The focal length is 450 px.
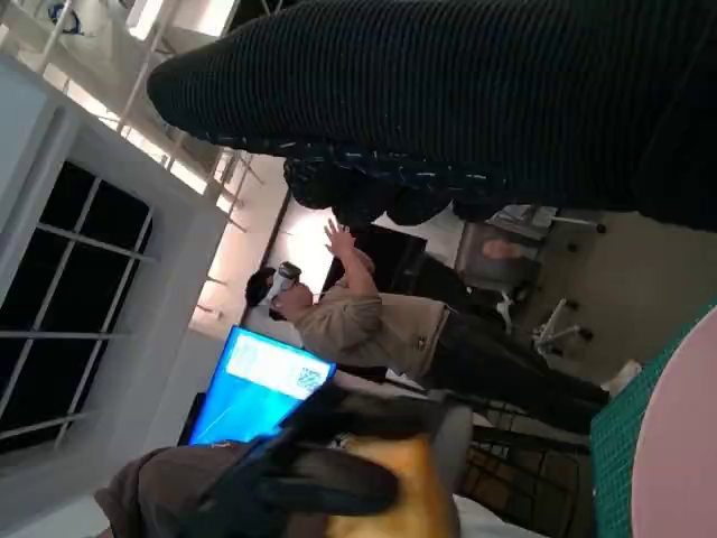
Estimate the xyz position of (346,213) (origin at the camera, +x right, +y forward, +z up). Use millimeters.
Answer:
(-3, 125, 15)

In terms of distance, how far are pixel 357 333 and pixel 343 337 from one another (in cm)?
4.3

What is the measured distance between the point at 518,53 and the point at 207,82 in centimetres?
5.5

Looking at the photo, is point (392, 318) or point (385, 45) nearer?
point (385, 45)

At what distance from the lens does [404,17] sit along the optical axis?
0.076 meters

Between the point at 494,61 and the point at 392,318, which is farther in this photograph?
the point at 392,318

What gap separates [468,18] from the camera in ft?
0.239

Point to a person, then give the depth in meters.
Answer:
[370,319], 1.285 meters

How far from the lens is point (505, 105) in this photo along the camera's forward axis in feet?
0.236

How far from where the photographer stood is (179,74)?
0.087 metres

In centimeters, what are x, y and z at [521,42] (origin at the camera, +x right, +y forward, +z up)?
(2.5, 7.0, 3.5)

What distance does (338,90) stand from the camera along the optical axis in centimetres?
7.9

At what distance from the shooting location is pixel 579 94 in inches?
2.67

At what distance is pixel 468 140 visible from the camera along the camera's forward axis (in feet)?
0.250

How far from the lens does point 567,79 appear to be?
68 millimetres

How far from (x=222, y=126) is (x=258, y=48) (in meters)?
0.016

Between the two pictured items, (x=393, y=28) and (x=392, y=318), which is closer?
(x=393, y=28)
